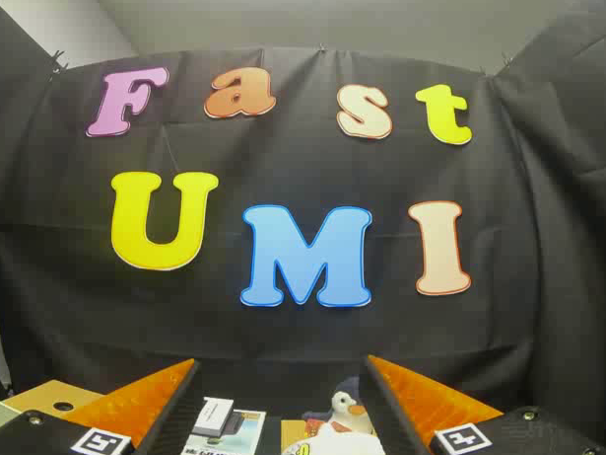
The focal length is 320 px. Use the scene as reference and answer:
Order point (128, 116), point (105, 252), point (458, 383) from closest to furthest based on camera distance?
point (458, 383) < point (105, 252) < point (128, 116)

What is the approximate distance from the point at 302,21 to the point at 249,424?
254.8cm

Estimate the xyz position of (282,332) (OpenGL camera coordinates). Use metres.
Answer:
(-0.053, -0.320, -0.822)

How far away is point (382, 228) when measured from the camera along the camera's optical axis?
888 millimetres

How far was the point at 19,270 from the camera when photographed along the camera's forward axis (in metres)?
0.775

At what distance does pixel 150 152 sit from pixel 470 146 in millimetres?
1041

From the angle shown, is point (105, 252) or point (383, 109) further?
point (383, 109)

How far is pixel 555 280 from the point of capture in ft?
2.369

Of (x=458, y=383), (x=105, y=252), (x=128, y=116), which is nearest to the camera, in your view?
(x=458, y=383)

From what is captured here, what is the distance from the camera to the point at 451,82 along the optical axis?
1.032m

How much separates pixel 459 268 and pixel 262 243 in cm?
56.8

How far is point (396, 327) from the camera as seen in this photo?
81.4 centimetres

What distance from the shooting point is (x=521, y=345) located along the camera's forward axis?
72.8 centimetres

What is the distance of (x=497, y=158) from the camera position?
3.017ft

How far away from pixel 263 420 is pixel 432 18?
2.621m

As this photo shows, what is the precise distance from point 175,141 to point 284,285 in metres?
0.606

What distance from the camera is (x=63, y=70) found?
3.222 ft

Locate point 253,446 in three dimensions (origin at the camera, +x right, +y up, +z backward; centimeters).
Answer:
(-8.3, -46.2, -46.0)

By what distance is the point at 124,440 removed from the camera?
2.43 inches

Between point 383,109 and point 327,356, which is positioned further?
point 383,109

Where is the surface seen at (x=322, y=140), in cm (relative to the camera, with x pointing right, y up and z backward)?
(6.2, 30.1, -94.9)

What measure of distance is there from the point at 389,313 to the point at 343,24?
2.190 meters

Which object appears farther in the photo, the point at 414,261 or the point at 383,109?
the point at 383,109
